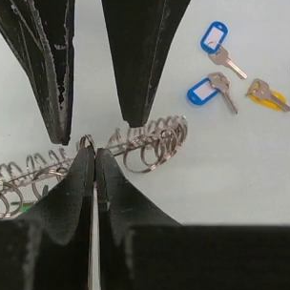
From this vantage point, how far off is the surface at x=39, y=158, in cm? 34.6 centimeters.
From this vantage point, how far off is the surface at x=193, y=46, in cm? 43.4 centimeters.
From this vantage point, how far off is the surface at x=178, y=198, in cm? 38.3 centimeters.
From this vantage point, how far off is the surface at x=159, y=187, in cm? 37.9 centimeters.
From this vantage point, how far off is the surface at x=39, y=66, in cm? 12.0 centimeters.
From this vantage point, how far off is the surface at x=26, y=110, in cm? 35.3 centimeters.
